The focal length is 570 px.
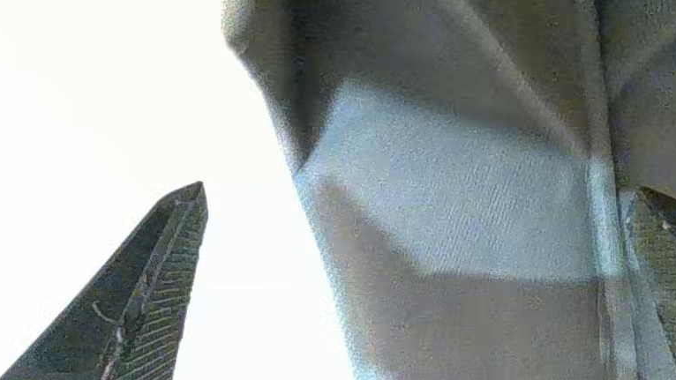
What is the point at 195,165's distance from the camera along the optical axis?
0.627 feet

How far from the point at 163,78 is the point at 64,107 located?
38mm

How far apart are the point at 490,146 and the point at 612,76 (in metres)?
0.038

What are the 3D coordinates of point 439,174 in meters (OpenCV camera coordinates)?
(0.027, -0.004, 0.149)

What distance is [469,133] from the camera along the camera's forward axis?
151 mm

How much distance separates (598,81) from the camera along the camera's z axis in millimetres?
150

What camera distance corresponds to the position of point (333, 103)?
0.162 meters

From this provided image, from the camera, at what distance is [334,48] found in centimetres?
15.8

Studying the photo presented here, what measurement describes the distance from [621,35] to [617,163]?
1.33 inches

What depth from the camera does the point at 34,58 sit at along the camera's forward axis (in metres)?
0.205

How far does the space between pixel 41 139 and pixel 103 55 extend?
3.7 centimetres

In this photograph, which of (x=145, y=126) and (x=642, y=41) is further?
(x=145, y=126)

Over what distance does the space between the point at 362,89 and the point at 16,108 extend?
12.8 centimetres

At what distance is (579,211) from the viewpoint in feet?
0.472

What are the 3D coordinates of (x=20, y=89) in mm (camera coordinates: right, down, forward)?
(-110, -35, 206)

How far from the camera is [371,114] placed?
6.26 inches

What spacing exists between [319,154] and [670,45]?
0.098m

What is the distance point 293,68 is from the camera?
0.160m

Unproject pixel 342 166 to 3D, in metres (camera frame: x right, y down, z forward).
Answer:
(0.001, -0.007, 0.160)

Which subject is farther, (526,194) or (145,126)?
(145,126)
